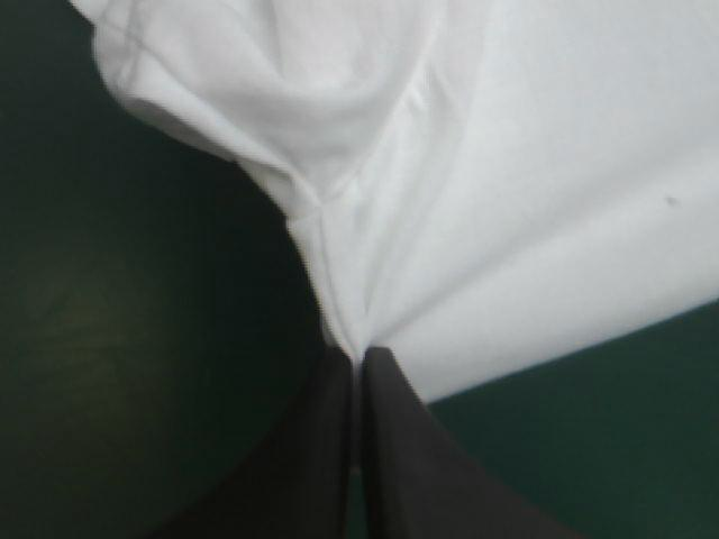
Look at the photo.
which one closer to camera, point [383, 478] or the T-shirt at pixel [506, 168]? point [383, 478]
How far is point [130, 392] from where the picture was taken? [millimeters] roughly 160 mm
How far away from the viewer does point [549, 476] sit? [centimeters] roughly 16.8 cm
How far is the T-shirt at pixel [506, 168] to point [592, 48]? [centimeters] roughly 4.4 cm
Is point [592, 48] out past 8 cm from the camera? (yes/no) yes
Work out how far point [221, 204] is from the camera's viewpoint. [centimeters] roughly 15.4 cm
